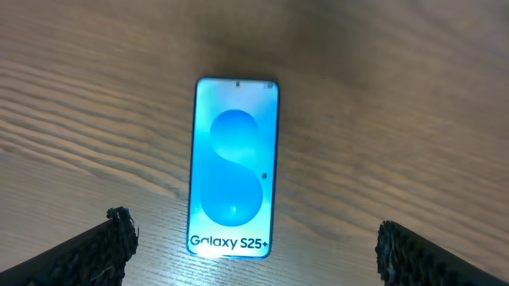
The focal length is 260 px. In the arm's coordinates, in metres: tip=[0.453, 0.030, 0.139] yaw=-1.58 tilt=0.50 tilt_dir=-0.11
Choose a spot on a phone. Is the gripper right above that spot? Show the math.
Phone: pixel (232, 179)
Where the gripper would land: (246, 188)
Gap right in the image ≈ -0.012 m
Gap up in the image ≈ 0.007 m
Image right, in the arm's axes = (cos(yaw), sin(yaw)) = (cos(-1.58), sin(-1.58)) = (-0.009, -1.000)
Image up, in the arm's axes = (-sin(yaw), cos(yaw)) = (1.000, -0.009)
Move = gap right * image right + gap up * image up = -0.012 * (-0.009, -1.000) + 0.007 * (1.000, -0.009) = (0.007, 0.012) m
New position = tip + move = (0.453, 0.030) + (0.007, 0.012) = (0.460, 0.042) m
Distance to move = sqrt(0.007^2 + 0.012^2) = 0.014 m
Lined up (within 0.02 m)? 0.014 < 0.02, so yes
